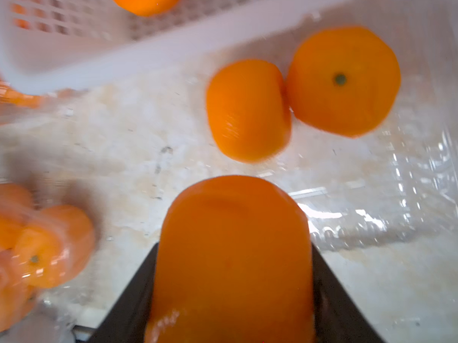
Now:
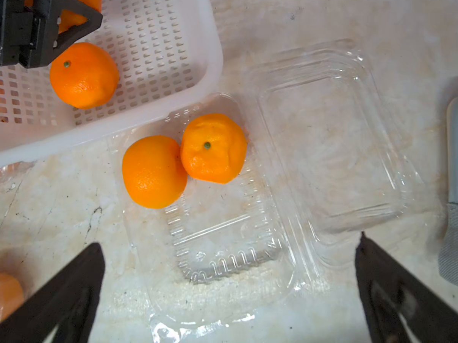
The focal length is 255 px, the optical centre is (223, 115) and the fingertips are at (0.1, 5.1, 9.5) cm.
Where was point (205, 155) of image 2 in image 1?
[336, 94]
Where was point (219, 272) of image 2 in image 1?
[323, 244]
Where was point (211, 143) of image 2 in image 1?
[347, 76]
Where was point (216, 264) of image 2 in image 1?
[321, 234]
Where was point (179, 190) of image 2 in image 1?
[283, 140]
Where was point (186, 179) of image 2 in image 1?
[290, 125]
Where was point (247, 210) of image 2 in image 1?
[372, 174]
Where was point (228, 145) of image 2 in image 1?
[375, 79]
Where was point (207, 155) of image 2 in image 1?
[338, 94]
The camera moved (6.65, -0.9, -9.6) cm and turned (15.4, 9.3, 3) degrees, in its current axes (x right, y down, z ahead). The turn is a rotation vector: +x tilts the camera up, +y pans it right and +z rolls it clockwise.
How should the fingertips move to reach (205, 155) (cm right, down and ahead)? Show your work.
Match in image 1: (336, 94)
Lens distortion: small
Without the rotation = (336, 94) rotated by (-15.4, -9.3, -3) degrees = (291, 158)
Parallax in x = 291 - 205 = 86 px
Pixels from centre = 291 - 223 = 68 px
Depth = (focal length × move right - pixels from centre × move ahead) / parallax = (255 × 6.65 - 68 × (-9.6)) / 86 = (1695.75 - (-652.8)) / 86 = 2348.55 / 86 = 27.3 cm
Right of the camera ≈ -1.9 cm
Down from the camera ≈ 4.0 cm
From the fingertips = (right, down, depth) - fingertips = (-1.9, 4.0, 27.3) - (0.1, 5.1, 9.5) = (-2.0, -1.1, 17.8) cm
Would closing now pinch that exact spot? no
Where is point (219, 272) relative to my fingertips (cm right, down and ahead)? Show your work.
Match in image 1: (323, 244)
Lens distortion: small
Without the rotation = (323, 244) rotated by (-15.4, -9.3, -3) degrees = (301, 329)
Parallax in x = 301 - 219 = 82 px
Pixels from centre = 301 - 223 = 78 px
Depth = (focal length × move right - pixels from centre × move ahead) / parallax = (255 × 6.65 - 78 × (-9.6)) / 82 = (1695.75 - (-748.8)) / 82 = 2444.55 / 82 = 29.8 cm
Right of the camera ≈ -0.5 cm
Down from the camera ≈ 17.1 cm
From the fingertips = (right, down, depth) - fingertips = (-0.5, 17.1, 29.8) - (0.1, 5.1, 9.5) = (-0.6, 12.0, 20.3) cm
Would closing now pinch that exact spot? no
